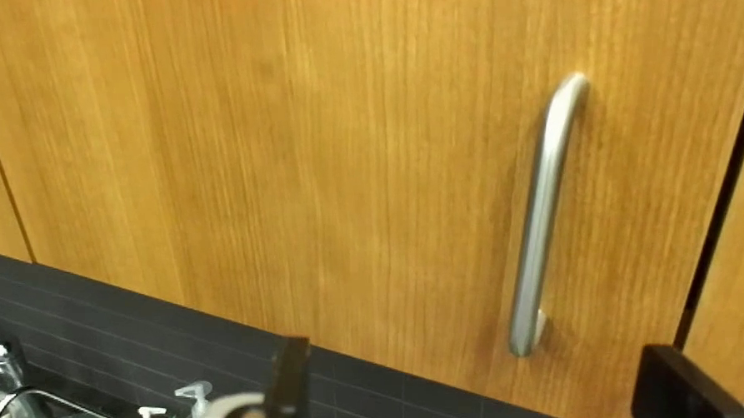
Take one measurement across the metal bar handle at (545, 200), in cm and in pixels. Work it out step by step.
Physical size ≈ 9.7 cm
Endpoints: (516, 356), (569, 75)
Apparent size = √((569 − 516)² + (356 − 75)²) = 286 px
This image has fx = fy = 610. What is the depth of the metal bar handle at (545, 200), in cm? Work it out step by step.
Distance = focal length × physical size ÷ apparent size = 610 × 9.7 ÷ 286 = 20.7 cm
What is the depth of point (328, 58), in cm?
23.2
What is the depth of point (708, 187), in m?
0.193
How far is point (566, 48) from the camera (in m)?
0.192
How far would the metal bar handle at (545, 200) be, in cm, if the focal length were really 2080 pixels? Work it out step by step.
Distance = focal length × physical size ÷ apparent size = 2080 × 9.7 ÷ 286 = 70.5 cm
